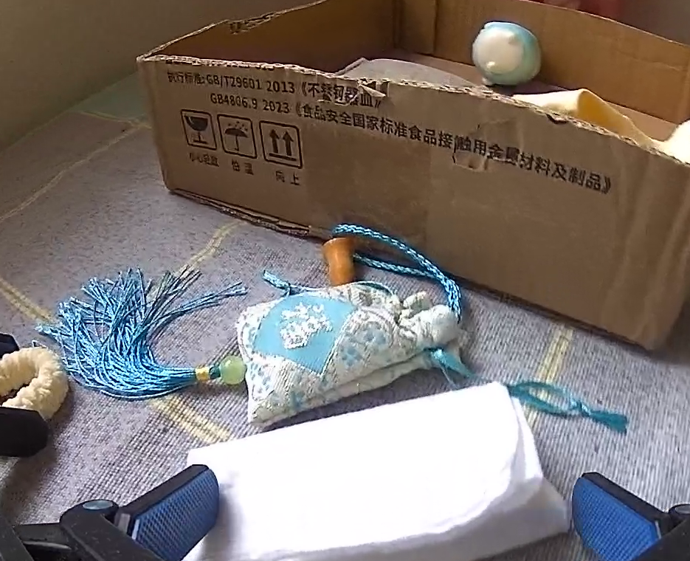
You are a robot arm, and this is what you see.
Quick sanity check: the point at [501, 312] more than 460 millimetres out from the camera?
No

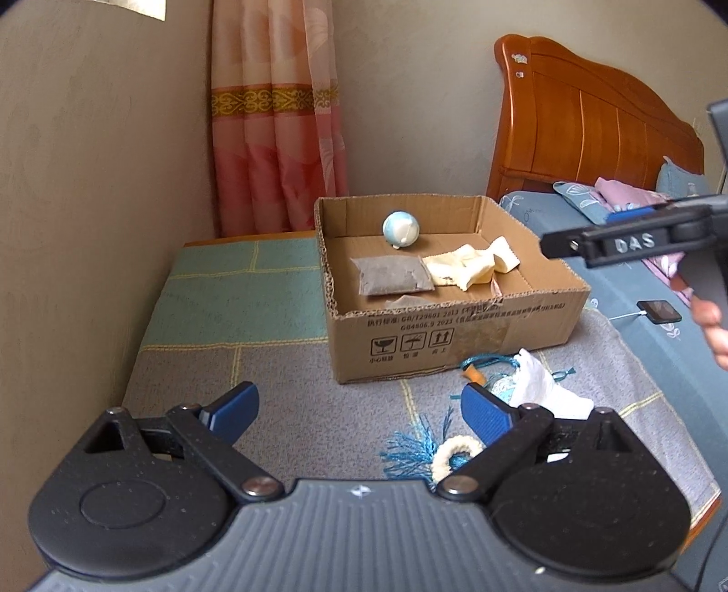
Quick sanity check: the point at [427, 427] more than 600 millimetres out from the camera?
No

